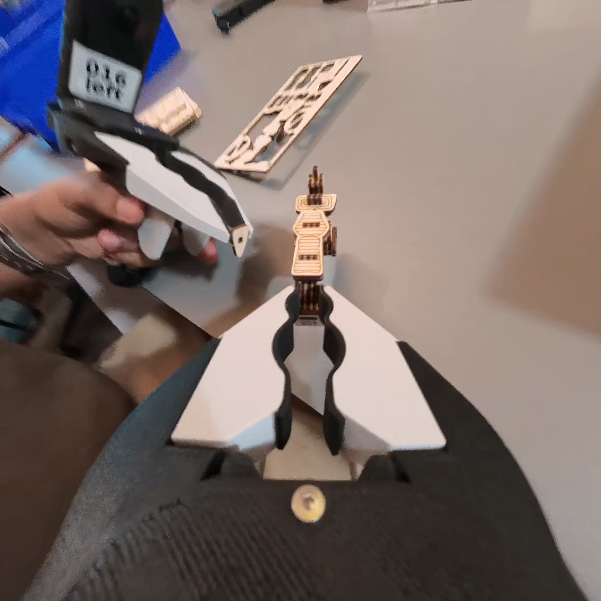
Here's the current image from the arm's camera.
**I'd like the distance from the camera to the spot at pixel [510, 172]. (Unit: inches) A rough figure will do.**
7 inches

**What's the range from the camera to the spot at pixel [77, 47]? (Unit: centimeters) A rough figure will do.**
18 centimeters

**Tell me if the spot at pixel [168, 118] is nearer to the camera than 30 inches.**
yes

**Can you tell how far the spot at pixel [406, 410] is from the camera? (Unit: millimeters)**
69 millimeters

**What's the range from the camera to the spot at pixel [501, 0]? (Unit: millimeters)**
276 millimeters

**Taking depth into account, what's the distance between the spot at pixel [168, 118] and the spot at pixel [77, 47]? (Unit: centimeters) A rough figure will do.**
22 centimeters

